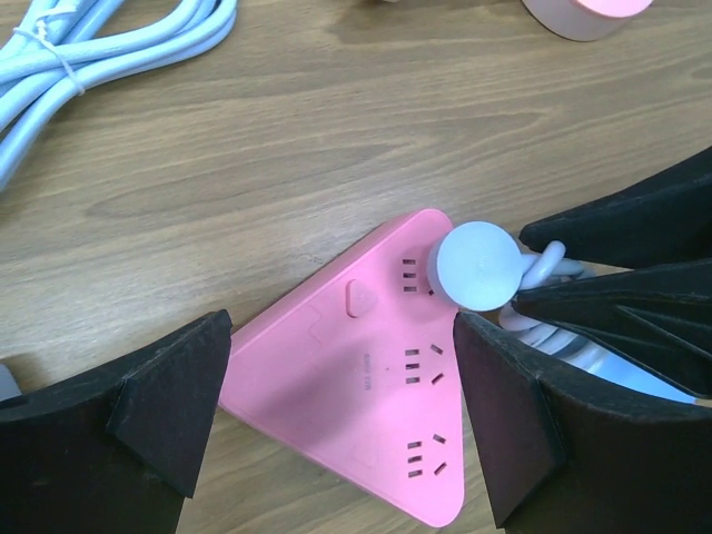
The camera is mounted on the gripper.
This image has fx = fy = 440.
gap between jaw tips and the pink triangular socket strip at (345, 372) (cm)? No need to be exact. 4 cm
